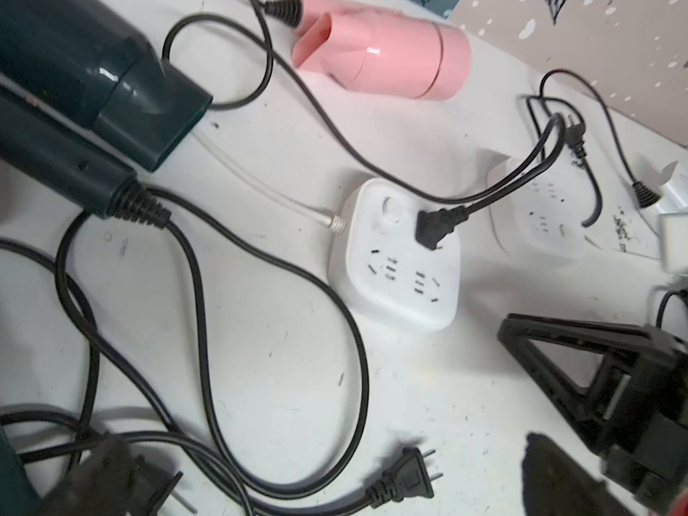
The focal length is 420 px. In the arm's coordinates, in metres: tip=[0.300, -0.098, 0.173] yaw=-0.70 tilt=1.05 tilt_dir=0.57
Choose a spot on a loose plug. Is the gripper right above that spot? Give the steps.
Loose plug: pixel (154, 493)
Spot straight below the gripper: (184, 461)
Gap right in the image: about -0.014 m
Gap up in the image: about -0.013 m
Image right, in the arm's axes = (cos(yaw), sin(yaw)) = (cos(-0.70), sin(-0.70)) = (0.765, -0.644)
Image up, in the arm's axes = (-sin(yaw), cos(yaw)) = (0.644, 0.765)
Move = gap right * image right + gap up * image up = -0.014 * (0.765, -0.644) + (-0.013) * (0.644, 0.765) = (-0.019, -0.001) m
Goal = tip + move = (0.300, -0.098) + (-0.019, -0.001) = (0.281, -0.099) m
Length of the move = sqrt((-0.019)^2 + (-0.001)^2) = 0.019 m
Lined up (within 0.02 m)? 0.019 < 0.02, so yes
